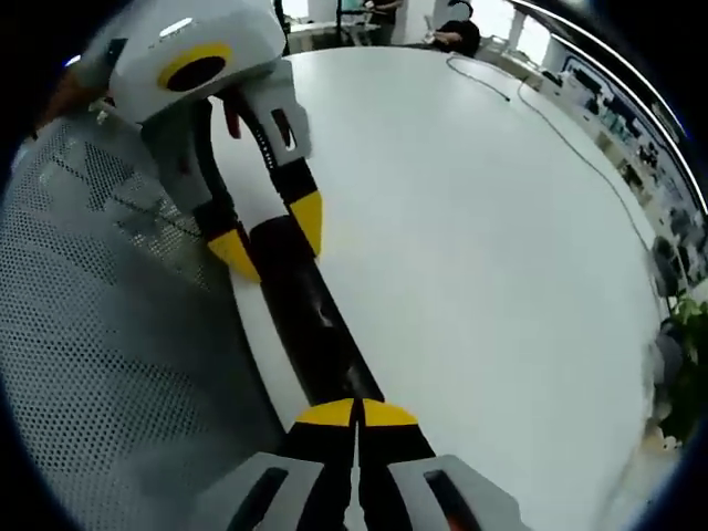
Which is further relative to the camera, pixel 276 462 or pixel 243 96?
pixel 243 96

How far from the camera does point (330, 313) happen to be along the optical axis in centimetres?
14.9

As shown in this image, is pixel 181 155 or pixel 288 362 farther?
pixel 288 362

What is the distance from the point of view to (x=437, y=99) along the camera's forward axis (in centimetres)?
28.6

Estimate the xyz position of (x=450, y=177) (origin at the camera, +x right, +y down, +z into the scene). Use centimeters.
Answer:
(9.9, -10.9, 20.7)

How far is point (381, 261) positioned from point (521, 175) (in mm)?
236

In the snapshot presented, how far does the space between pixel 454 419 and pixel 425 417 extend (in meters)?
0.022

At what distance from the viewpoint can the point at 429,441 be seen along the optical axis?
12.4 cm

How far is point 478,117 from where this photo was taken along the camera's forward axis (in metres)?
0.270

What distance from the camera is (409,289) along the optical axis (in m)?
0.164

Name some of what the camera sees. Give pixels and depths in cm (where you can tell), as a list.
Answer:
- thin cable [561,135]
- remote [315,321]: 14.4 cm

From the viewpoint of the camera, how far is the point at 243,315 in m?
0.155

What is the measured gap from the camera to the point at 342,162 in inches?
8.32

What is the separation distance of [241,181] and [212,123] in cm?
20.3

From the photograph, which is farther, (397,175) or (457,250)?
(397,175)

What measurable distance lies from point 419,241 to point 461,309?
0.203 ft

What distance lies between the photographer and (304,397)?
0.136 meters

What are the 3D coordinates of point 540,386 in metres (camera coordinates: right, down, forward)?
(0.154, 0.085, 0.133)
